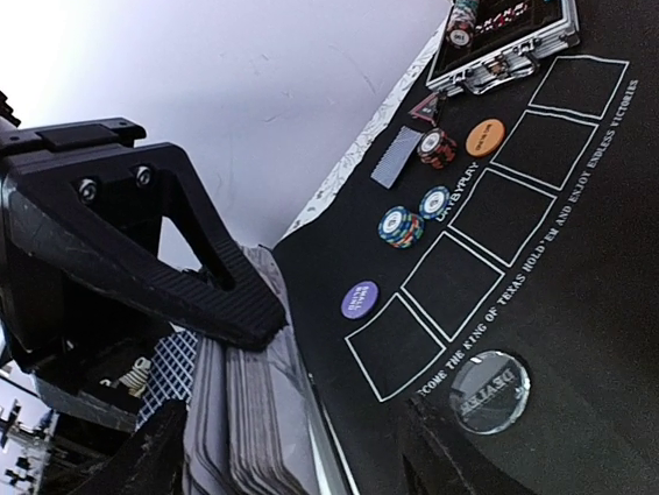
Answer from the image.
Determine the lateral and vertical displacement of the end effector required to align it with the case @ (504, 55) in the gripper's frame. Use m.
0.233 m to the right and 0.088 m up
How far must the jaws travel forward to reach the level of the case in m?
0.335 m
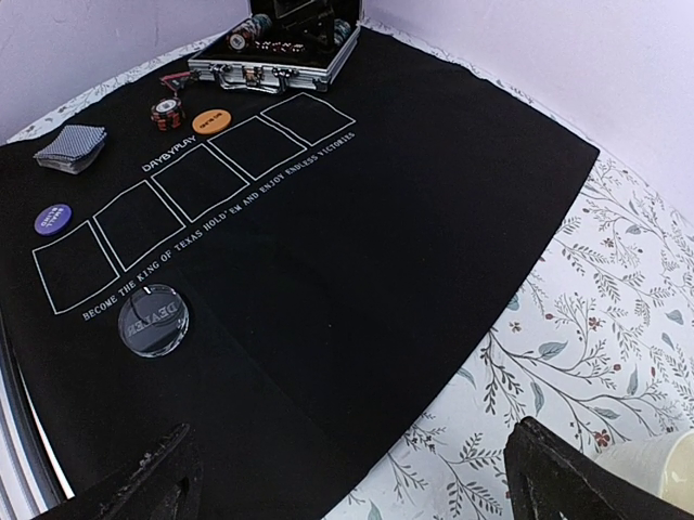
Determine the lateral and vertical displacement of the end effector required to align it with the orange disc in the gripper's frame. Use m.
0.166 m to the left and 0.065 m up
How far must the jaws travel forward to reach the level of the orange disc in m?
0.376 m
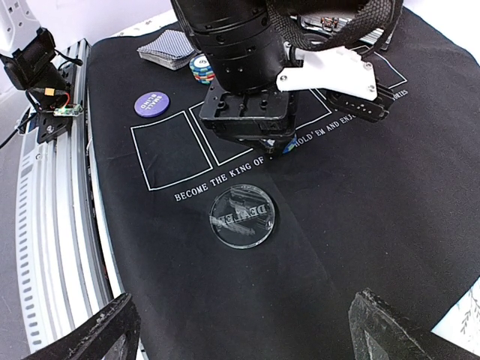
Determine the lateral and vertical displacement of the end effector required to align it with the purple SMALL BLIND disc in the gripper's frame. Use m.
0.115 m to the left and 0.042 m up
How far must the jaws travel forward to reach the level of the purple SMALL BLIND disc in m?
0.261 m
